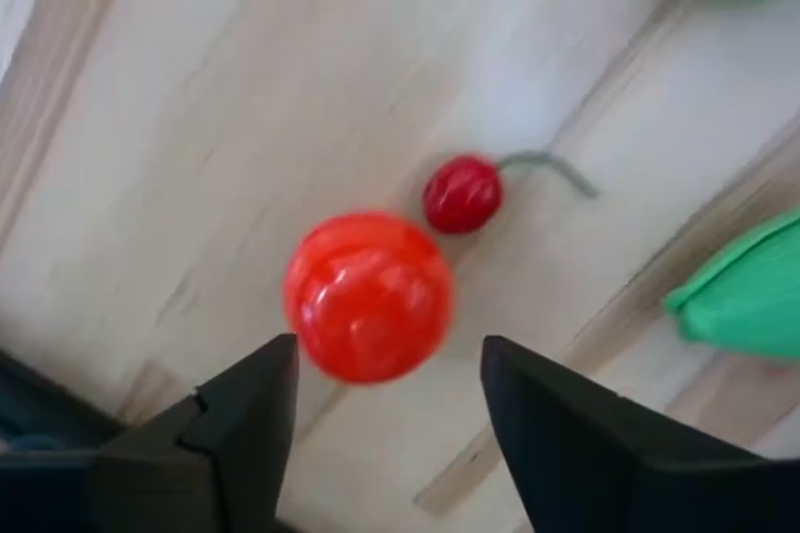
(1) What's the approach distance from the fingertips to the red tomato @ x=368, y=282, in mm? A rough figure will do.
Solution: 34
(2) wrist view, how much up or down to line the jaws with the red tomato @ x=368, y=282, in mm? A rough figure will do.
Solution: up by 5
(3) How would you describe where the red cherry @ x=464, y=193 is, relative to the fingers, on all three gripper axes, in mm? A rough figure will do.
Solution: right by 27; up by 27; forward by 55
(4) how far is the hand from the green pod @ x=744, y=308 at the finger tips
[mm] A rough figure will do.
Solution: 120
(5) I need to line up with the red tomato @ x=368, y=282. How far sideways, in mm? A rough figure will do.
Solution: left by 4
